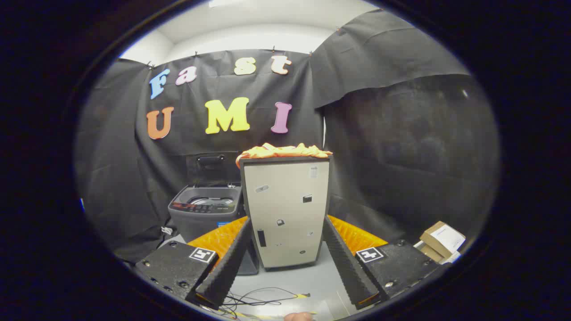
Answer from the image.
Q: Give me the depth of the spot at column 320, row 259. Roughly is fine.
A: The camera sees the spot at column 320, row 259 at a depth of 31 inches.
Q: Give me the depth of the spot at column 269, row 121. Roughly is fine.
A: The camera sees the spot at column 269, row 121 at a depth of 43 inches.
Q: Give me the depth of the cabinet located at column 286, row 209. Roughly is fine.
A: The camera sees the cabinet located at column 286, row 209 at a depth of 24 inches.
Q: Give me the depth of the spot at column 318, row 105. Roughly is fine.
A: The camera sees the spot at column 318, row 105 at a depth of 42 inches.
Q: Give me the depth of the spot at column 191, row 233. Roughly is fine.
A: The camera sees the spot at column 191, row 233 at a depth of 20 inches.
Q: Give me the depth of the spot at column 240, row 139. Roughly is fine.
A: The camera sees the spot at column 240, row 139 at a depth of 42 inches.
